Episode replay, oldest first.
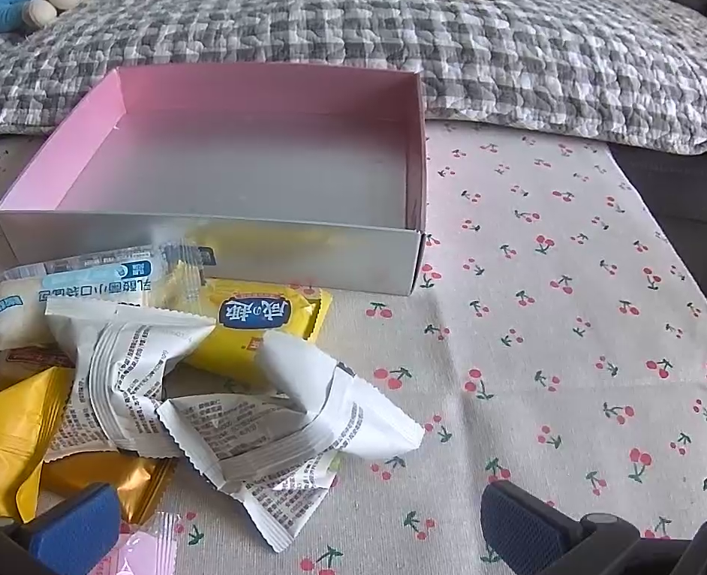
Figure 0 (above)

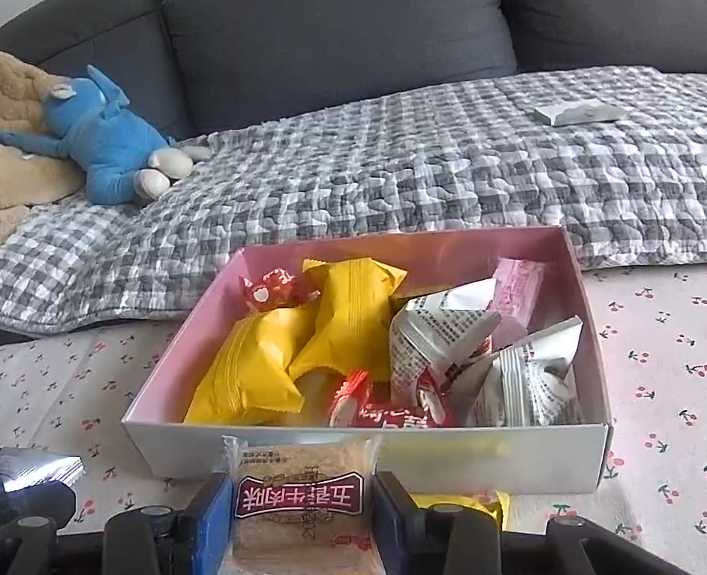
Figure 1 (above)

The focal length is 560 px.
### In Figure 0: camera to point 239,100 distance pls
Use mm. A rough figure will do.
441 mm

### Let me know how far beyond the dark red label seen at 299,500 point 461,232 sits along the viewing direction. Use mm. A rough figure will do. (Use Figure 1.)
276 mm

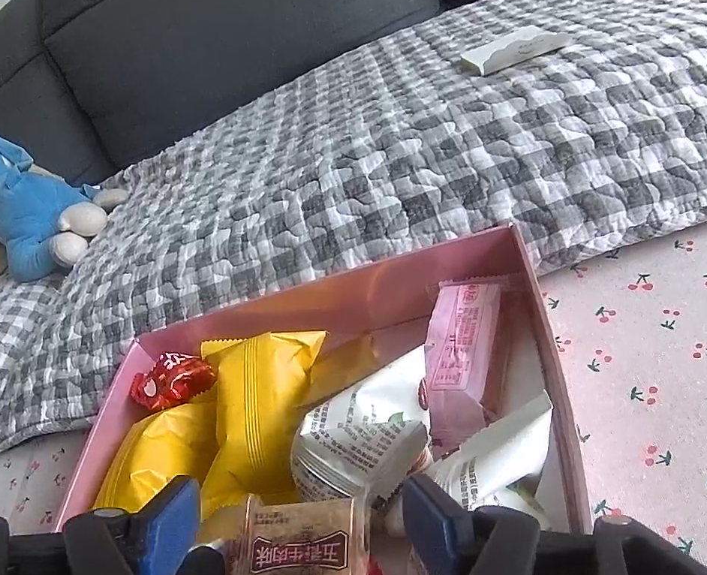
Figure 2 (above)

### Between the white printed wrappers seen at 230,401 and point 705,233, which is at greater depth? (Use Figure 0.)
Point 705,233

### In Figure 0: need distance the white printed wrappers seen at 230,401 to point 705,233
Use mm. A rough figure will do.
568 mm

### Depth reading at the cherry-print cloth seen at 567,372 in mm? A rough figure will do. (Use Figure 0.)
274 mm

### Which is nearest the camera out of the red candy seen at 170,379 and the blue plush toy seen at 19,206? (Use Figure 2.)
The red candy

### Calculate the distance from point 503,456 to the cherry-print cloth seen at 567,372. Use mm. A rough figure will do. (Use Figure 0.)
65 mm

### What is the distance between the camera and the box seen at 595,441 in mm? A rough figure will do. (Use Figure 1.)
225 mm

